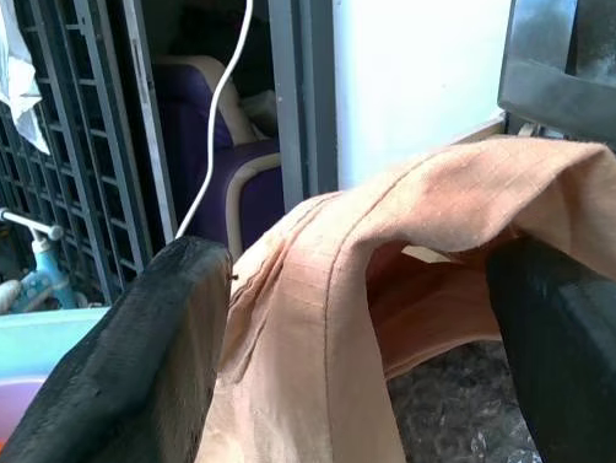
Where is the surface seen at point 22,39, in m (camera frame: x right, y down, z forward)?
(-0.749, -0.504, 1.301)

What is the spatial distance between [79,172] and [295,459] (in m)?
1.54

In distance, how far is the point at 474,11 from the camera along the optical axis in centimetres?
62.4

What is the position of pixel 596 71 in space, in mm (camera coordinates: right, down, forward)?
(241, -133, 399)

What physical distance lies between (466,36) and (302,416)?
656 millimetres

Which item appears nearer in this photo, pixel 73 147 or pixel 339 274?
pixel 339 274

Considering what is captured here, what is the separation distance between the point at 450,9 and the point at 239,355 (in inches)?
25.91

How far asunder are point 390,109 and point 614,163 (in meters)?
0.71

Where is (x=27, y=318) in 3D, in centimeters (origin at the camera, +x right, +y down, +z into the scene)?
(-34.7, 10.7, 61.9)

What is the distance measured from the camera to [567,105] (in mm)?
419

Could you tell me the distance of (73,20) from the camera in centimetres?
129.4

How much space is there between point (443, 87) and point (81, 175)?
1163mm

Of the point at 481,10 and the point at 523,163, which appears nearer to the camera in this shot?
the point at 523,163

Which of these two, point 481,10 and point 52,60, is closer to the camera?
point 481,10

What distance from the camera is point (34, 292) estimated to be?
156.3 cm

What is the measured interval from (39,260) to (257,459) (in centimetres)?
167.9

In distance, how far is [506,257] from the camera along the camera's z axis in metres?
0.09

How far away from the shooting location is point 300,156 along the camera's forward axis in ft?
2.77

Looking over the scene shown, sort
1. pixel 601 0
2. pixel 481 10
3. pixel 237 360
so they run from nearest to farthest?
pixel 237 360 < pixel 601 0 < pixel 481 10

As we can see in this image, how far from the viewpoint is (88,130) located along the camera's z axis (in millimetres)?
1412

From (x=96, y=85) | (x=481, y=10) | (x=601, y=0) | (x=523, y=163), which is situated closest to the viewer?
(x=523, y=163)

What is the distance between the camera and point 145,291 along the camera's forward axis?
0.07 m

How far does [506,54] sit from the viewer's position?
1.529 ft
